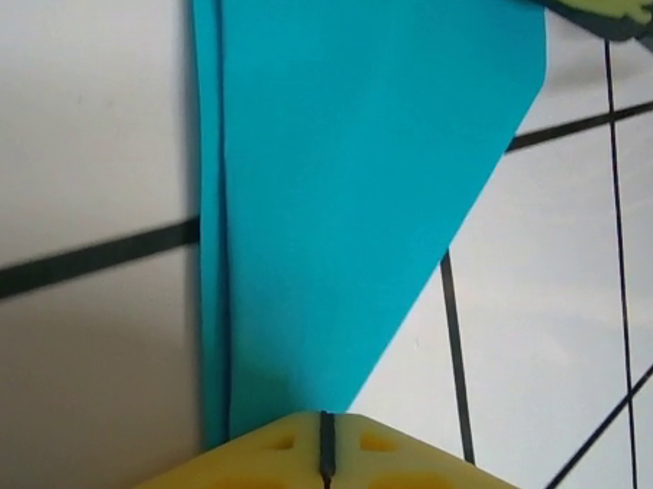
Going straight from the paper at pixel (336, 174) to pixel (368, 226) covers 13 mm.
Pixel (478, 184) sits 131 mm from the camera.
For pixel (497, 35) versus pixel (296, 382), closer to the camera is pixel (296, 382).
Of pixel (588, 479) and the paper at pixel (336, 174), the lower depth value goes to the paper at pixel (336, 174).
